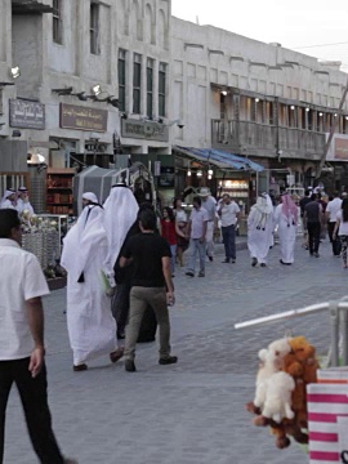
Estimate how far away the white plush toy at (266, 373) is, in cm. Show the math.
Edges: (284, 337), (256, 406)
Physical span: about 31.3 cm
Apparent span = sqrt((284 - 256)^2 + (406 - 337)^2) = 74 px
Focal length: about 1300 px
Distance from the camera = focal length * physical span / apparent span = 1300 * 31.3 / 74 = 549.9 cm
